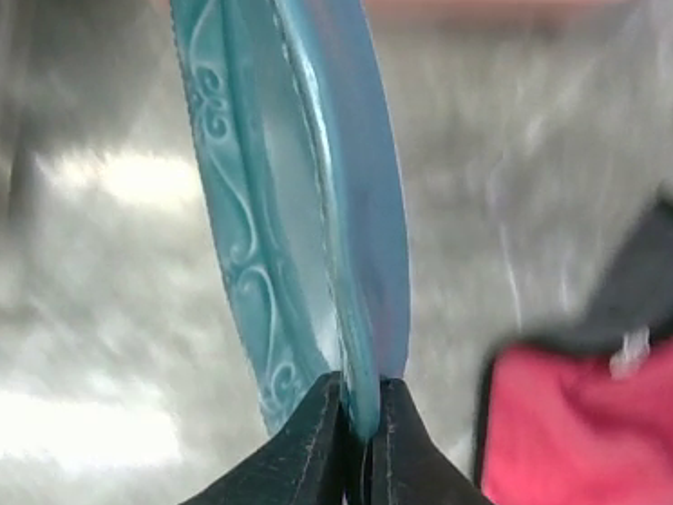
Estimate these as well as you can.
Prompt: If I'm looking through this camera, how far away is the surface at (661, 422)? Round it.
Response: It's 0.44 m away.

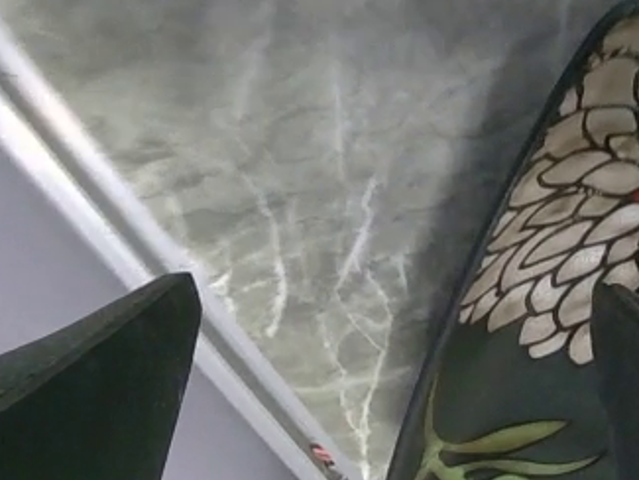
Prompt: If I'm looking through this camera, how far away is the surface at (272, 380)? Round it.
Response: It's 0.27 m away.

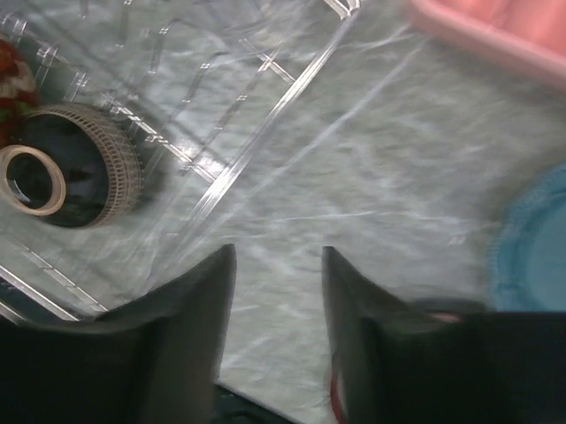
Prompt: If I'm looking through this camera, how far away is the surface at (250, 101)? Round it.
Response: It's 0.31 m away.

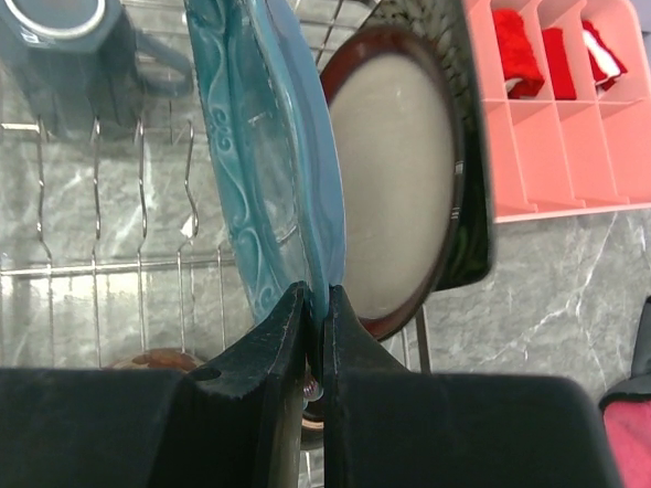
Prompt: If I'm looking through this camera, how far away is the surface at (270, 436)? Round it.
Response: It's 0.06 m away.

